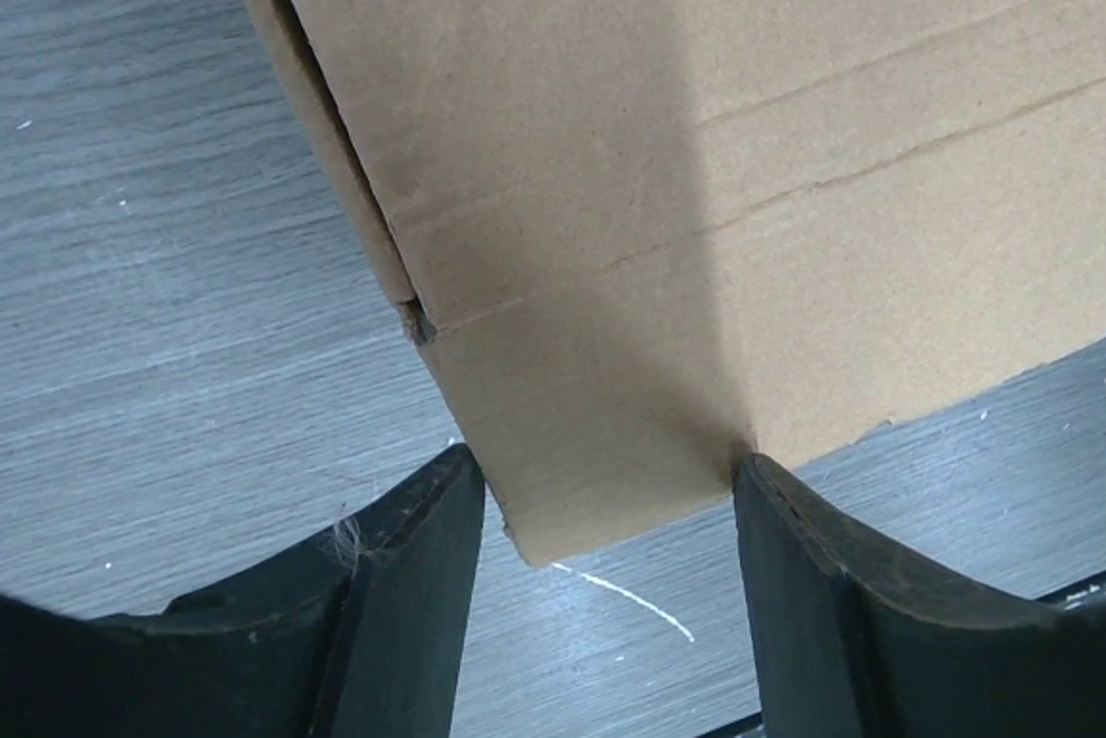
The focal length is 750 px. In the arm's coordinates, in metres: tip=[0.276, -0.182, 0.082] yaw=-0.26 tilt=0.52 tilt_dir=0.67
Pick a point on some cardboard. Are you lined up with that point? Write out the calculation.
Cardboard: pixel (725, 181)
Where the gripper would land: (602, 453)
Gap right in the image ≈ 0.018 m
Gap up in the image ≈ 0.054 m
Image right, in the arm's axes = (cos(yaw), sin(yaw)) = (cos(-0.26), sin(-0.26)) = (0.966, -0.257)
Image up, in the arm's axes = (-sin(yaw), cos(yaw)) = (0.257, 0.966)
Move = gap right × image right + gap up × image up = 0.018 × (0.966, -0.257) + 0.054 × (0.257, 0.966) = (0.031, 0.048) m
New position = tip + move = (0.276, -0.182) + (0.031, 0.048) = (0.307, -0.134) m
Distance to move = √(0.031² + 0.048²) = 0.057 m
Lined up (within 0.02 m)? 0.057 ≥ 0.02, so no
